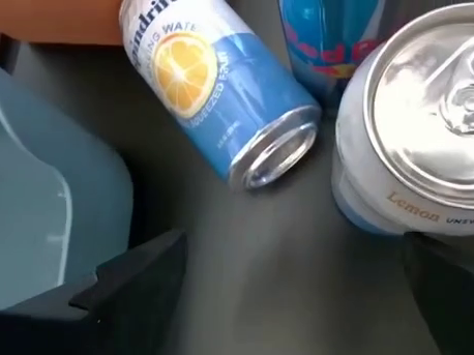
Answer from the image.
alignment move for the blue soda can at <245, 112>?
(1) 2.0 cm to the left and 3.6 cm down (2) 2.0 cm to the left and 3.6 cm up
(2)
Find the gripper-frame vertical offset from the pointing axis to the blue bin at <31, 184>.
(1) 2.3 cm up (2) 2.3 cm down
(2)
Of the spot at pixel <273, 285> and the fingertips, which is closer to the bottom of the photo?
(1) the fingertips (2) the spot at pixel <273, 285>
(2)
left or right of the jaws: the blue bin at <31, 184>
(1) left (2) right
(1)
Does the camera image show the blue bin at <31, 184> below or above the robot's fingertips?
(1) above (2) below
(1)
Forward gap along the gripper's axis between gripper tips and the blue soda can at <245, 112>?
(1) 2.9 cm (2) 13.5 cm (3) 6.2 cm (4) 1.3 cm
(3)
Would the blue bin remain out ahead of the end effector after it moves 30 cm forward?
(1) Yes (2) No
(2)
